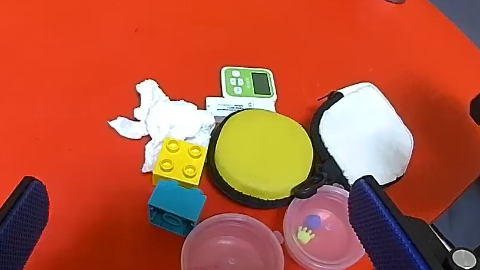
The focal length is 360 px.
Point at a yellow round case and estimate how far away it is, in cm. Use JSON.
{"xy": [262, 157], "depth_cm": 24.1}
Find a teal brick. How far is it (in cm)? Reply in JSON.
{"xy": [175, 208], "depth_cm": 20.6}
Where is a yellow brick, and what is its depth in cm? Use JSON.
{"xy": [178, 161], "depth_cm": 24.2}
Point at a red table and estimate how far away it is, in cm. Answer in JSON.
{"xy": [53, 35], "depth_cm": 35.0}
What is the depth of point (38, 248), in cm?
20.4
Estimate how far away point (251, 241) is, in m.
0.208
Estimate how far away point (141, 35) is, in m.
0.358
